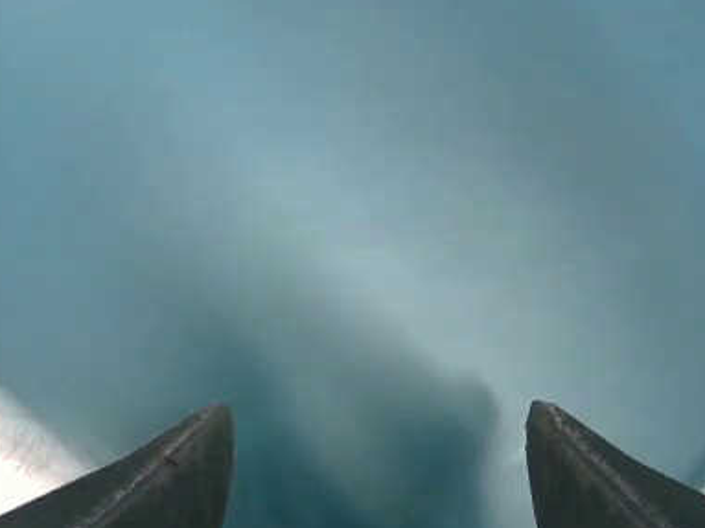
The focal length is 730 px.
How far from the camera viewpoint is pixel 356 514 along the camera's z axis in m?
0.152

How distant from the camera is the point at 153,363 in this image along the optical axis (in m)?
0.156

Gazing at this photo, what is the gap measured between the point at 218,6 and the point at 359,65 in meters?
0.036

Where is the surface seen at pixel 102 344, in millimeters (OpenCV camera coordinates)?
(-53, 17, 156)

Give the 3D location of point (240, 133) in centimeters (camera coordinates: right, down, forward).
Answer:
(-2.5, -2.9, 16.6)

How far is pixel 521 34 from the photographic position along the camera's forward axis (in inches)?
7.30

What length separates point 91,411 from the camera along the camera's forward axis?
0.502 ft

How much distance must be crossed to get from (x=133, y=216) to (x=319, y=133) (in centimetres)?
4.5

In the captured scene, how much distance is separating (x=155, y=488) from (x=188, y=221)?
0.247 ft

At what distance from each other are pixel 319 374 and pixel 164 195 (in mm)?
52

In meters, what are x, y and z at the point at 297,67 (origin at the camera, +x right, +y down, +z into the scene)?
(-0.013, -0.046, 0.174)

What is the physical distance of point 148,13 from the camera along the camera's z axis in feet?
0.574

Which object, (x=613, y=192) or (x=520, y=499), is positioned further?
(x=613, y=192)

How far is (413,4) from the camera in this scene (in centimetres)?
18.3

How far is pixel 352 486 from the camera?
15.3cm

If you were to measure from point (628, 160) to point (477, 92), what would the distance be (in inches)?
1.66

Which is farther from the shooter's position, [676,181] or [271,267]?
[676,181]

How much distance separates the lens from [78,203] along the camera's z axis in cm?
16.0

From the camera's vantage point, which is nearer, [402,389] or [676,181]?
[402,389]

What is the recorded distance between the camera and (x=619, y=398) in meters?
0.172
